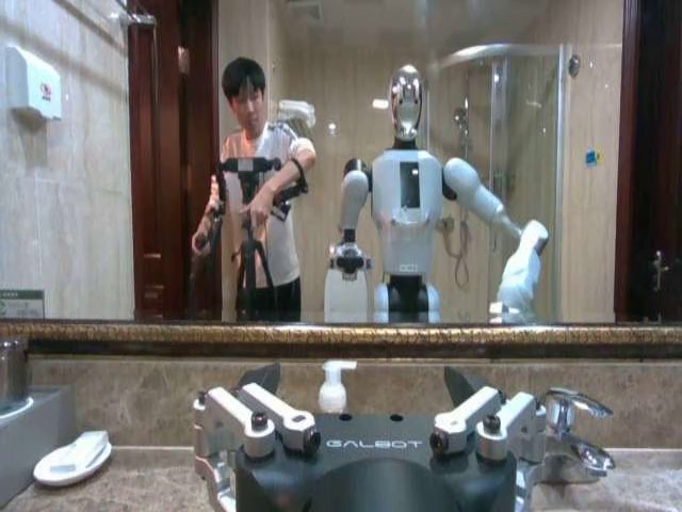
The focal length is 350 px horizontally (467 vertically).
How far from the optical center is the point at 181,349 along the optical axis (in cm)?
64.3

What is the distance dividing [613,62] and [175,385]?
7.966 ft

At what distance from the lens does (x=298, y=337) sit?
63.7 cm

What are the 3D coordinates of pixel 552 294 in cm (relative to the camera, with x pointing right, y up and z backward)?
(142.9, -18.7, -234.4)

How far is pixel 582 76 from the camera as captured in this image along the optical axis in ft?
7.001

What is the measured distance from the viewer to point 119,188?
1186 mm

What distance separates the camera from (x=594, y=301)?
6.527 ft

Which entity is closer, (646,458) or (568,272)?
(646,458)

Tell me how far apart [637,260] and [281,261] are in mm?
1857

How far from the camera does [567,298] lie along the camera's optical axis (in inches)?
87.32

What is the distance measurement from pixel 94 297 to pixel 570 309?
249.8cm

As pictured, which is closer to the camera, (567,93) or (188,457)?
(188,457)

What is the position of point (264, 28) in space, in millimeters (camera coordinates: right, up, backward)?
(-483, 1044, -2072)

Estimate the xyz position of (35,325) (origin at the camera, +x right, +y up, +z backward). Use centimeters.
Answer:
(-57.1, -9.4, -63.3)

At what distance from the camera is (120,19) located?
46.68 inches

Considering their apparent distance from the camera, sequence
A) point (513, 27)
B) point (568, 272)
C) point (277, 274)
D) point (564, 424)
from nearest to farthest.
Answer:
point (564, 424) < point (277, 274) < point (568, 272) < point (513, 27)

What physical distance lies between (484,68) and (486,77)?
48 millimetres

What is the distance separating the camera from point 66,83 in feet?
3.174

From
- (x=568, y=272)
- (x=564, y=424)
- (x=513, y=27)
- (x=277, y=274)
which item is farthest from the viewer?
(x=513, y=27)

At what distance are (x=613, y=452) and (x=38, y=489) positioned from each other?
39.49 inches

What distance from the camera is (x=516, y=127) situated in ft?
8.133

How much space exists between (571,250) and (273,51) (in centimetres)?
214.6

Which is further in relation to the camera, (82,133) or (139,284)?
(139,284)
